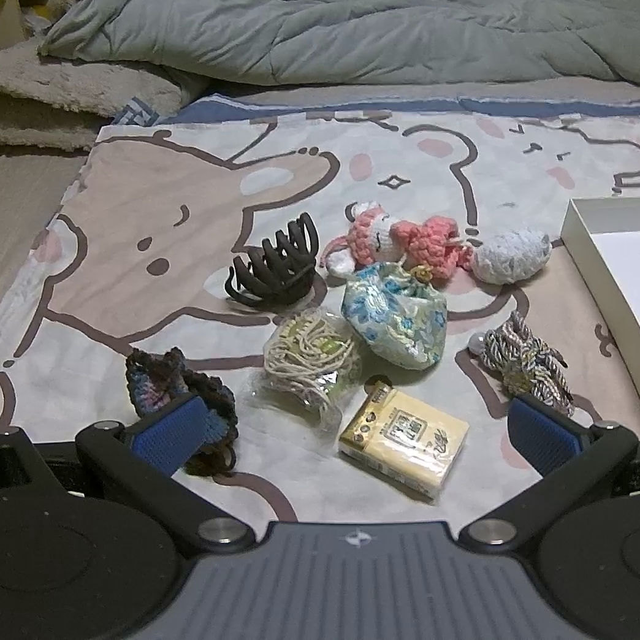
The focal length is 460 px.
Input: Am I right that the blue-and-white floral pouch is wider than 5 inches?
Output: nope
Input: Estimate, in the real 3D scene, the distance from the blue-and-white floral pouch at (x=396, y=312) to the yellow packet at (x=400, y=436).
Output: 3.5 inches
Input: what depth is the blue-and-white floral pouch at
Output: 13.0 inches
